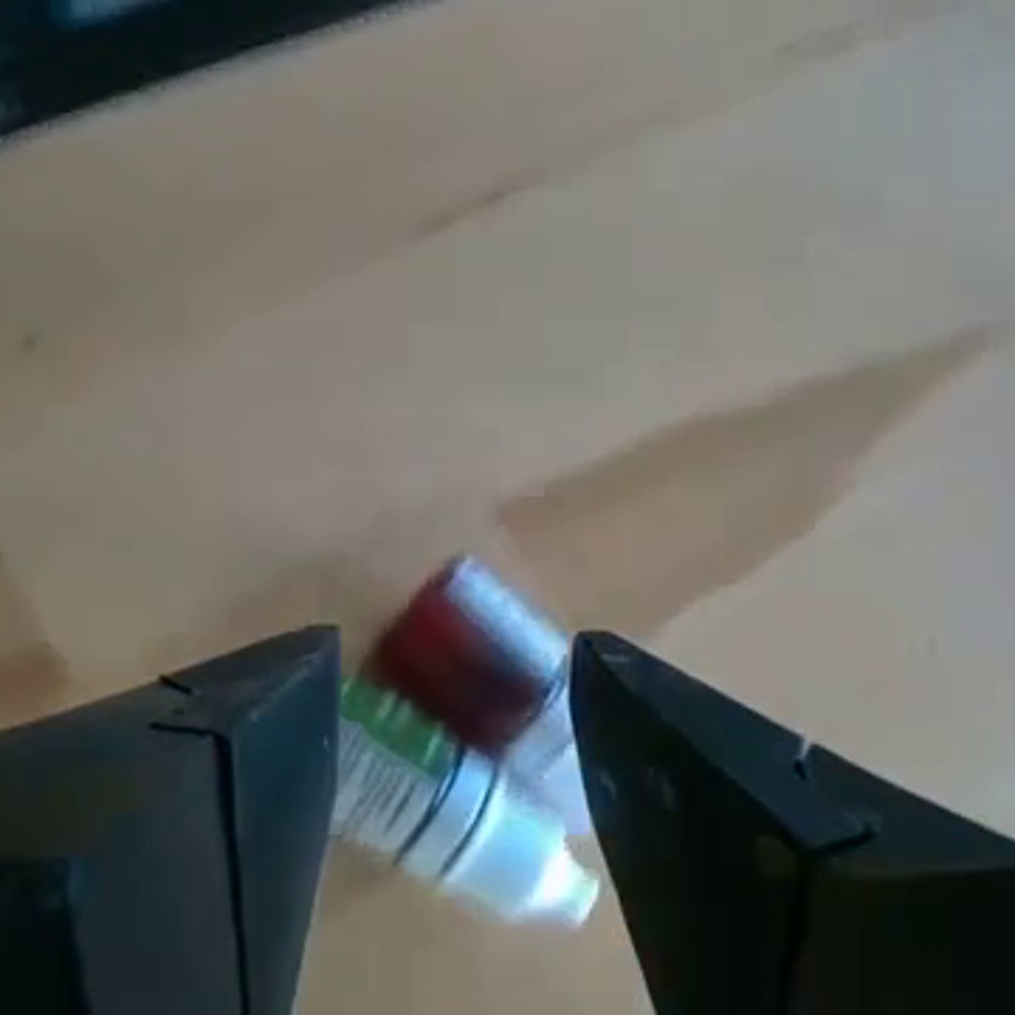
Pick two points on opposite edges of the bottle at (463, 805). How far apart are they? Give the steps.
Real size ≈ 1.8 cm
Endpoints: (423, 879), (488, 760)
Size in the image = sqrt((488 - 423)^2 + (879 - 760)^2) = 136 px
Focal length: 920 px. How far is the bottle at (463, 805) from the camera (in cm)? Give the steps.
Depth = focal length * real size / size in the image = 920 * 1.8 / 136 = 12.2 cm
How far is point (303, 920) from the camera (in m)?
0.084
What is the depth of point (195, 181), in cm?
17.1
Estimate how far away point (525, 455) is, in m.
0.162
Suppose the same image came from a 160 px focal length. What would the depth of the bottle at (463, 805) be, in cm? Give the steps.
Depth = focal length * real size / size in the image = 160 * 1.8 / 136 = 2.1 cm
